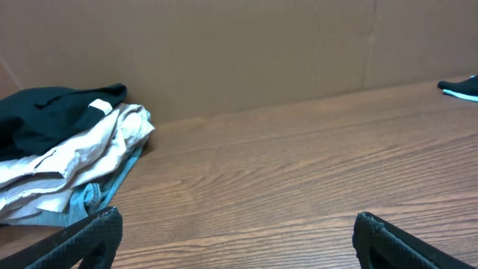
> What is the Euclidean distance from the gripper fingertips to the small white label (centimetres)? Format: JSON
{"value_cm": 43.1}
